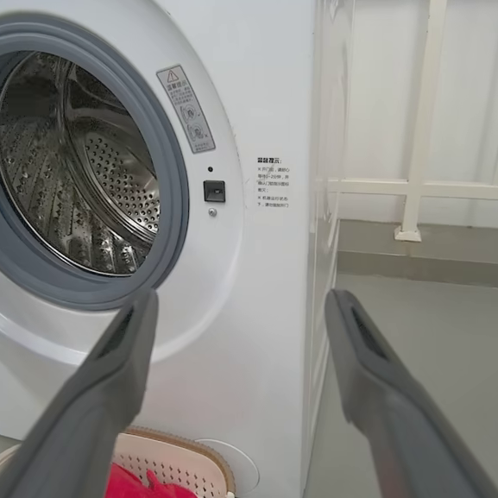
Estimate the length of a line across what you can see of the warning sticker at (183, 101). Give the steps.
Real size ≈ 8.1 cm
Edge pixels: (168, 68), (206, 150)
Size in pixels = √((206 - 168)² + (150 - 68)²) = 90 px
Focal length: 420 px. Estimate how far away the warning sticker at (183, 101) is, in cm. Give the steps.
Distance = focal length × real size / size in pixels = 420 × 8.1 / 90 = 37.8 cm
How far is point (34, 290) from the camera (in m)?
0.570
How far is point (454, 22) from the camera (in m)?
1.166
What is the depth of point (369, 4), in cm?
119.8
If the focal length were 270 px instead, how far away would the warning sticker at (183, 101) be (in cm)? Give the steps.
Distance = focal length × real size / size in pixels = 270 × 8.1 / 90 = 24.3 cm
